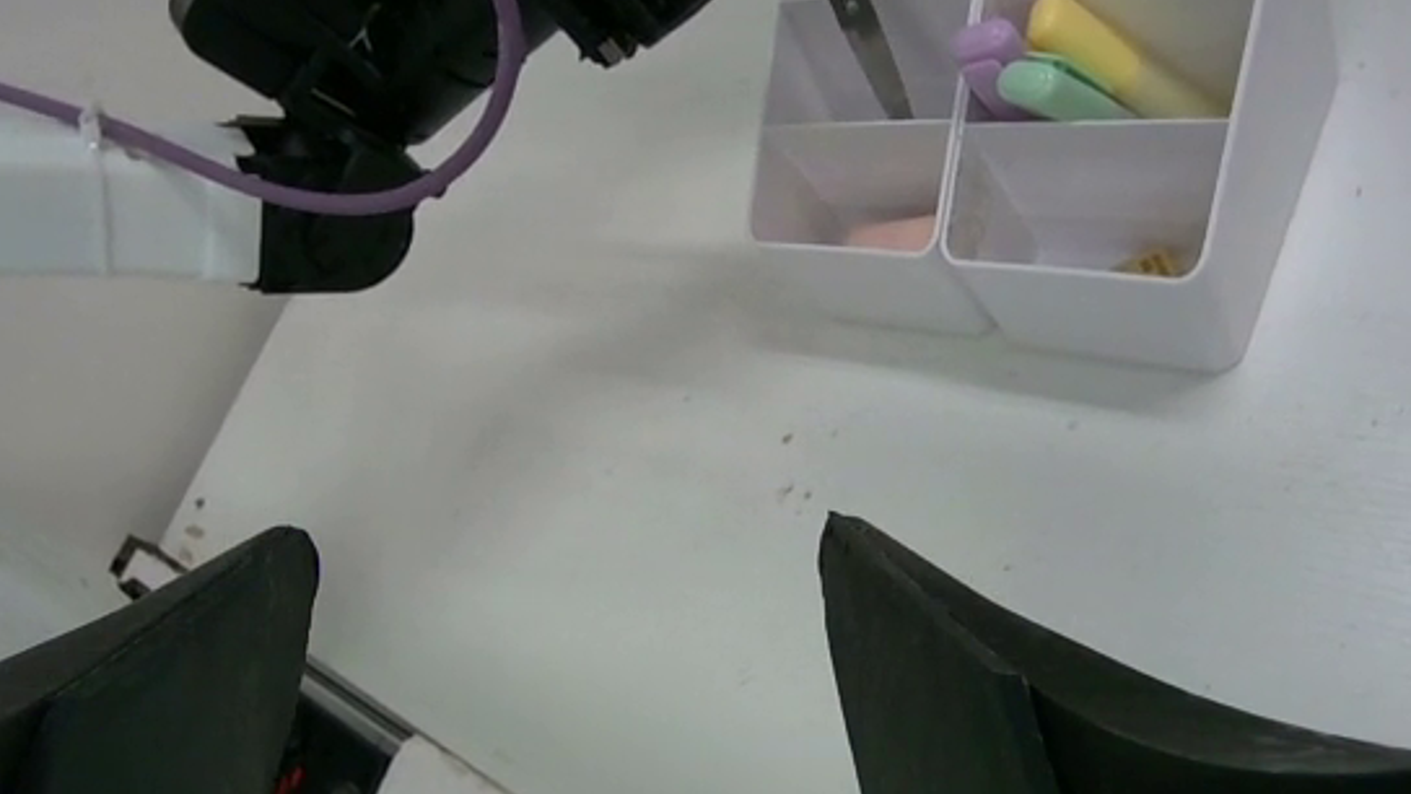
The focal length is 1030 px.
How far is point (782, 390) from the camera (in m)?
0.50
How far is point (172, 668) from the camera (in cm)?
10.0
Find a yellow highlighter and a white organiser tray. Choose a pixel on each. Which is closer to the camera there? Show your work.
Yellow highlighter: at (1067, 29), depth: about 35.8 cm
White organiser tray: at (1043, 208), depth: about 40.8 cm
Comparison: 35.8 < 40.8
Closer: yellow highlighter
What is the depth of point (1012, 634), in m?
0.10
